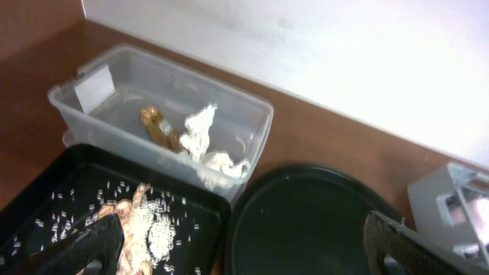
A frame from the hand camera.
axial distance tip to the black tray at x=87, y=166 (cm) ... 26.9
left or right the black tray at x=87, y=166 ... left
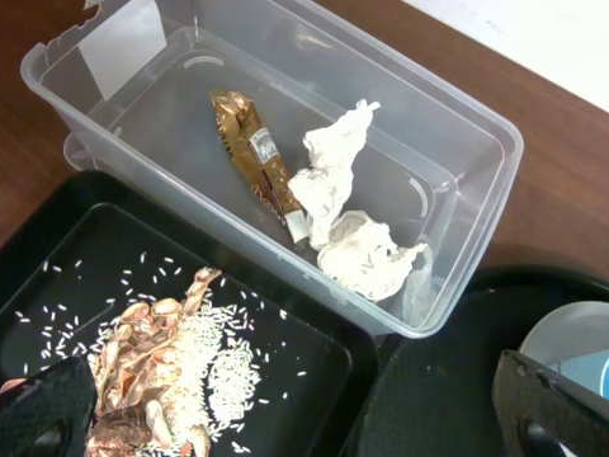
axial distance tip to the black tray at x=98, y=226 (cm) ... 23.0
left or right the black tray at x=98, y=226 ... left
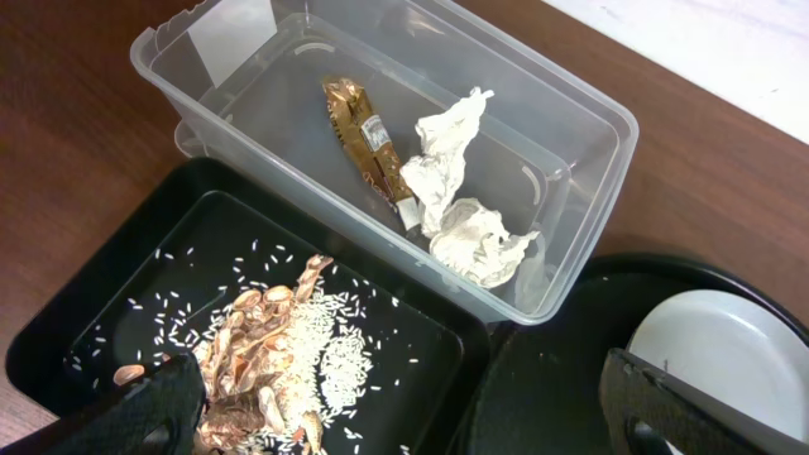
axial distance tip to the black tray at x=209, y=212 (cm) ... 23.3
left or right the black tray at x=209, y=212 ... left
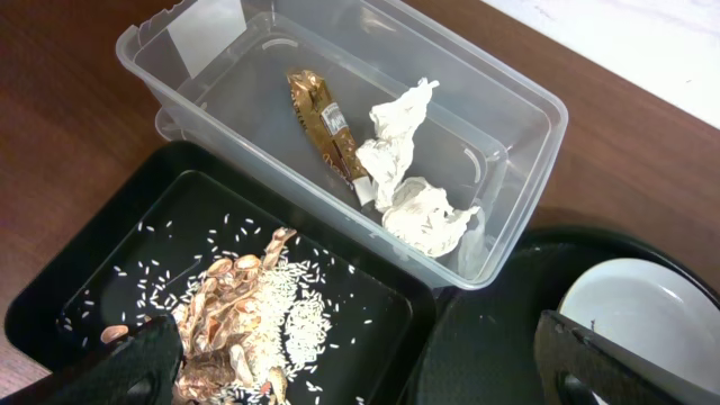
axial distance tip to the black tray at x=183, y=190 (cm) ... 23.3
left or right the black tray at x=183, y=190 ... left
